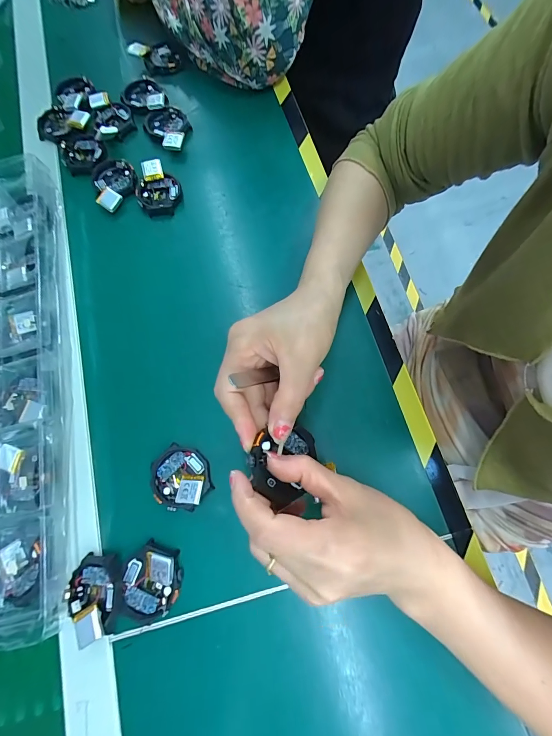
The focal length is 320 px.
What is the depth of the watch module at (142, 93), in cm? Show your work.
Opposite edges: (121, 96), (167, 96)
Real size ≈ 5.6 cm
Apparent size = 167 - 121 = 46 px
Distance = focal length × real size / apparent size = 320 × 5.6 / 46 = 39.0 cm
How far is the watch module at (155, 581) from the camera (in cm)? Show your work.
Opposite edges: (152, 538), (152, 622)
Real size ≈ 6.6 cm
Apparent size = 622 - 538 = 84 px
Distance = focal length × real size / apparent size = 320 × 6.6 / 84 = 25.1 cm
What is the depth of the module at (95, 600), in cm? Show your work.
Opposite edges: (93, 553), (80, 649)
Real size ≈ 7.4 cm
Apparent size = √((93 - 80)² + (649 - 553)²) = 97 px
Distance = focal length × real size / apparent size = 320 × 7.4 / 97 = 24.4 cm
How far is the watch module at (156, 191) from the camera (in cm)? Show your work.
Opposite edges: (157, 158), (157, 216)
Real size ≈ 6.4 cm
Apparent size = 216 - 158 = 58 px
Distance = focal length × real size / apparent size = 320 × 6.4 / 58 = 35.3 cm
